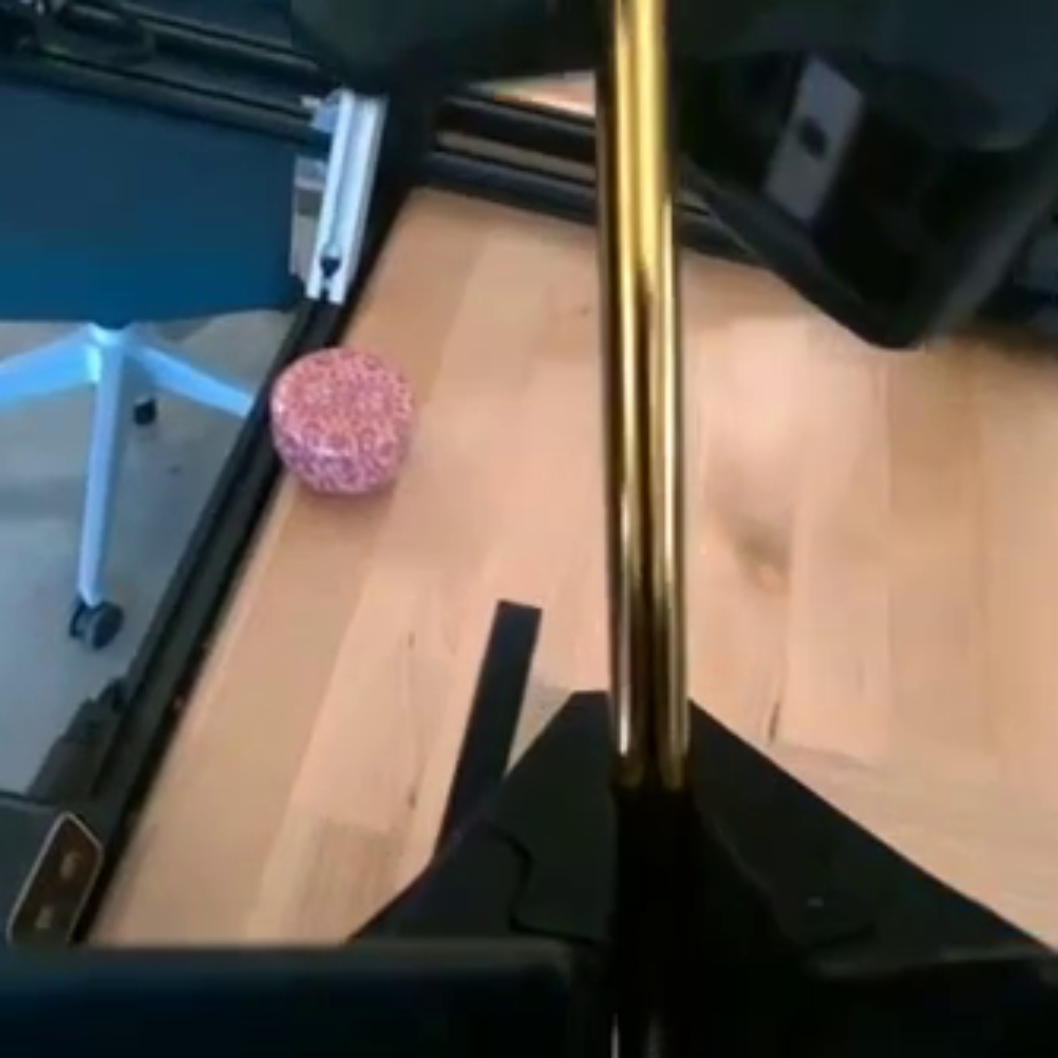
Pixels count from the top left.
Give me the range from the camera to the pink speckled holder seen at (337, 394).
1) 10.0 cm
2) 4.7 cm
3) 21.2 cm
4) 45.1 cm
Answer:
4
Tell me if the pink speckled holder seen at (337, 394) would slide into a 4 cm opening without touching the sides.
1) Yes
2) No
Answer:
2
